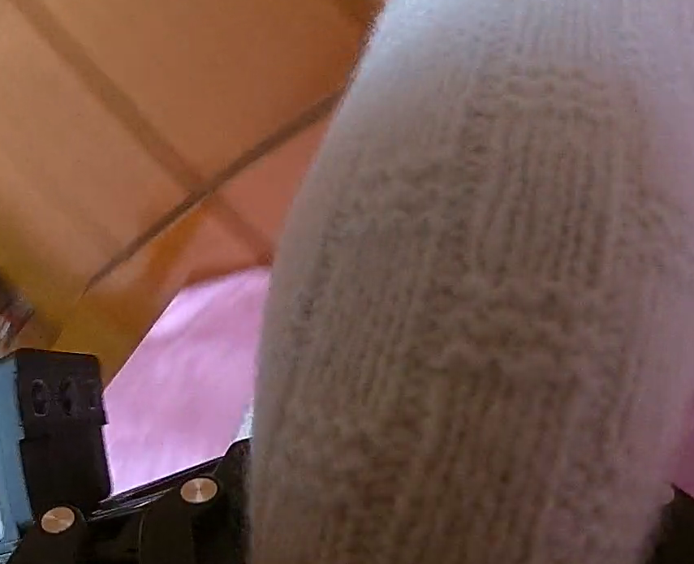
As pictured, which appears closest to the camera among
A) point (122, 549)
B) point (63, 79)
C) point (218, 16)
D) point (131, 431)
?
point (122, 549)

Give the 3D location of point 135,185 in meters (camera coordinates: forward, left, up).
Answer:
(0.709, 0.328, 0.143)

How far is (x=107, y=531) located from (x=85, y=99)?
26.61 inches

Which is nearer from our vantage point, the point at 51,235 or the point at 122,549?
the point at 122,549

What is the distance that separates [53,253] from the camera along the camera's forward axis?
1.064m

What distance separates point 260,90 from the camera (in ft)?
1.600

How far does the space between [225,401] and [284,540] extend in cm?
52.1

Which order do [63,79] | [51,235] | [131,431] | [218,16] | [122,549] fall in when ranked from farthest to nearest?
[51,235]
[131,431]
[63,79]
[218,16]
[122,549]

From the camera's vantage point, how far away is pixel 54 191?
0.825 meters

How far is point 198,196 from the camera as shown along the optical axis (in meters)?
0.667

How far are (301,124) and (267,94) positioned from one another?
49 millimetres

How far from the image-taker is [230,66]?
0.475 metres

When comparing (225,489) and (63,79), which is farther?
(63,79)

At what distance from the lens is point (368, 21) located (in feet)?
1.262

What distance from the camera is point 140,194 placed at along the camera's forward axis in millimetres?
720

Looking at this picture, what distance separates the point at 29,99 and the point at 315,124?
0.516 metres

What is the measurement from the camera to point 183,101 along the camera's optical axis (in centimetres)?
53.6

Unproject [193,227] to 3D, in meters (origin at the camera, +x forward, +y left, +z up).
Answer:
(0.727, 0.233, 0.080)

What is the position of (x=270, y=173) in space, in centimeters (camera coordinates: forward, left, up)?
(58.0, 9.2, 12.7)

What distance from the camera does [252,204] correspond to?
0.636 metres

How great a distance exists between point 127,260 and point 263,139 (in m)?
0.500

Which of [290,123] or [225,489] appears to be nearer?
[225,489]

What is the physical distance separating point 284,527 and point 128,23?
0.570 metres
